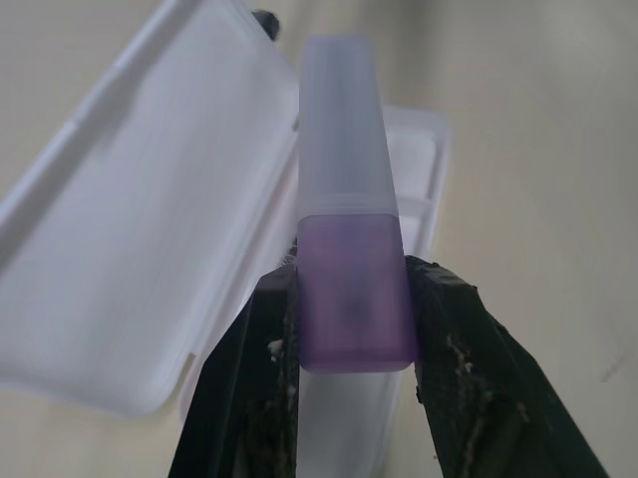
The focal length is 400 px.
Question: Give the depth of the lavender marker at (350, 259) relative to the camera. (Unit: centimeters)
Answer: I'd estimate 9.6 cm.

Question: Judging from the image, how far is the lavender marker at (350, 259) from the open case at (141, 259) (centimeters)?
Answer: 10.1 cm

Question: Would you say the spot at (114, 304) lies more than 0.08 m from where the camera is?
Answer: yes

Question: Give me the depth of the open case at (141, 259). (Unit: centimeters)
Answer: 15.8 cm, roughly.

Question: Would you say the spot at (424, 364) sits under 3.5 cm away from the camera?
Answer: no

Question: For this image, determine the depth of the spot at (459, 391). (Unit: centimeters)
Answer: Approximately 6.7 cm.

